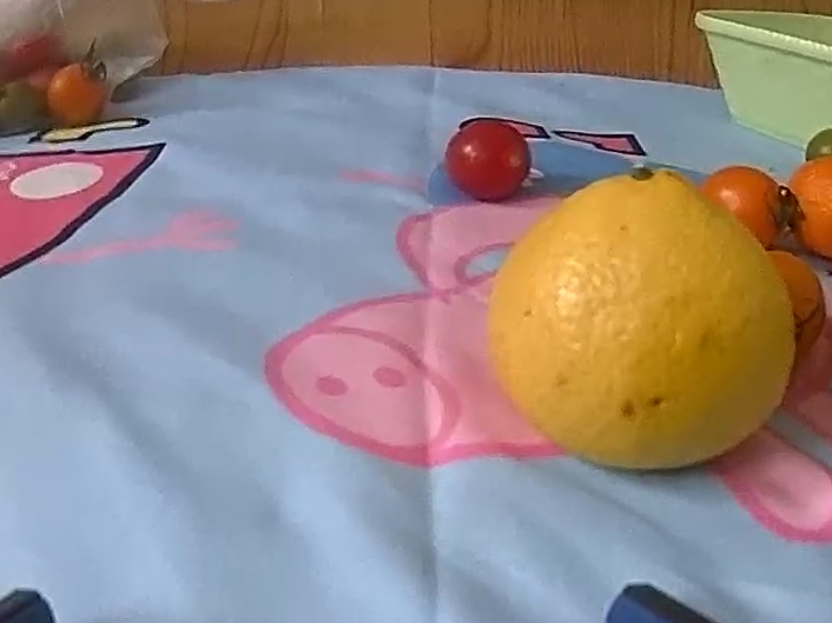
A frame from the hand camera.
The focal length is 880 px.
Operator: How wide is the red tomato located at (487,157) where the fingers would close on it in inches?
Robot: 1.2 inches
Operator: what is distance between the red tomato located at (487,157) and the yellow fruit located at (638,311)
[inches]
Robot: 6.0 inches
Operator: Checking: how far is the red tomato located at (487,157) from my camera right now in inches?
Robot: 11.5 inches
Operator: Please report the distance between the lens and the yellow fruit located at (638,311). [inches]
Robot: 6.1 inches
